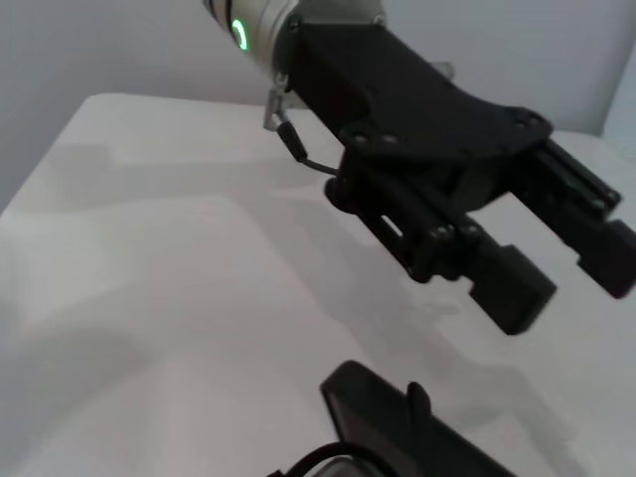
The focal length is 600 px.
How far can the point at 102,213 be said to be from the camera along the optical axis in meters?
0.43

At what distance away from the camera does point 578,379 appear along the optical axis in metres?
0.36

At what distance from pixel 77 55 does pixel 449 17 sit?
0.40 m

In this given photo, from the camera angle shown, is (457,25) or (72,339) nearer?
(72,339)

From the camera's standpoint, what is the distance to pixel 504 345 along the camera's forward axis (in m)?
0.37

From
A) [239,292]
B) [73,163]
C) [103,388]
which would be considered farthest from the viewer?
[73,163]

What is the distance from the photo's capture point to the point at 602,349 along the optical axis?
38.2 cm

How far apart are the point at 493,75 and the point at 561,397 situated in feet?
1.40

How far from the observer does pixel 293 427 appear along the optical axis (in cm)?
30.0

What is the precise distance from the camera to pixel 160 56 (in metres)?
0.65

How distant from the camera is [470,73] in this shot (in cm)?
66.5

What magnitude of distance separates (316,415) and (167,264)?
150 millimetres

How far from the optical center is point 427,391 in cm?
33.3

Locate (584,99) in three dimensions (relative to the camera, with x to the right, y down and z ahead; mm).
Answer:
(294, -159, 687)

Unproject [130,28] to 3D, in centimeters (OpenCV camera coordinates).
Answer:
(-20.2, -22.1, 63.2)

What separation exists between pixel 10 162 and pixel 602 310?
0.65 meters

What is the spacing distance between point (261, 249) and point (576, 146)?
1.367 ft

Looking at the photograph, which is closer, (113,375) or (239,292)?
(113,375)

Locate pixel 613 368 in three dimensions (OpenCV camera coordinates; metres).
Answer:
(0.175, 0.077, 0.367)

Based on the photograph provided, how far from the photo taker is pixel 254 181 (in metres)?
0.50

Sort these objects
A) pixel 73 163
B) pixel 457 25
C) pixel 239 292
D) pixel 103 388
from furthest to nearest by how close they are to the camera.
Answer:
1. pixel 457 25
2. pixel 73 163
3. pixel 239 292
4. pixel 103 388

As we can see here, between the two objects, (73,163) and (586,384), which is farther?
(73,163)

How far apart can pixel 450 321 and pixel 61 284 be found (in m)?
0.24
